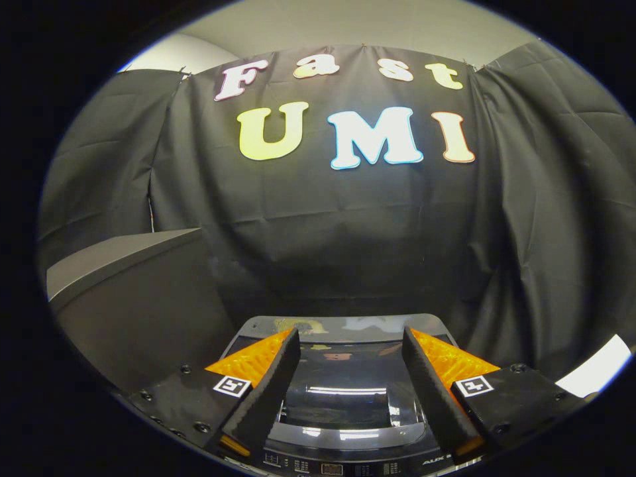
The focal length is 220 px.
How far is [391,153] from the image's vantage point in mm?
603

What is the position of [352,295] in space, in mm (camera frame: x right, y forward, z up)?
(110, 681, -215)

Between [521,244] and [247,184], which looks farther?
[247,184]

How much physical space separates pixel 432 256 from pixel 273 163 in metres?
0.624

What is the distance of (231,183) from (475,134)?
88.2 cm

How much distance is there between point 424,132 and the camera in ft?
1.898

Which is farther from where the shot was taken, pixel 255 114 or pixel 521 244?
pixel 255 114

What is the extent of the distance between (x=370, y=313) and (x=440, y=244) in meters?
0.355

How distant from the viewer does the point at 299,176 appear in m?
0.668

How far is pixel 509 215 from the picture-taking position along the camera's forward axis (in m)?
0.444

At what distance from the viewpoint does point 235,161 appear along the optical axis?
0.687 m

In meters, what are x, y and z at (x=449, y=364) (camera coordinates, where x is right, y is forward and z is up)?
(0.066, 0.081, -0.077)

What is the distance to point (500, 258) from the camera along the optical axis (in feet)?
1.664

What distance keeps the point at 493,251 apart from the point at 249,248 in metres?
0.809

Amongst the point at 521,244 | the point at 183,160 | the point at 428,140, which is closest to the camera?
the point at 521,244

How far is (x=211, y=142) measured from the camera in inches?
27.25

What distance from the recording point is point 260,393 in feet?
0.224

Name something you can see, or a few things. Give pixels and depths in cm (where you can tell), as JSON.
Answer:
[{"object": "black cloth wall", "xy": [350, 232], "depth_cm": 65.3}, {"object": "top-loading washing machine", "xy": [350, 457]}]
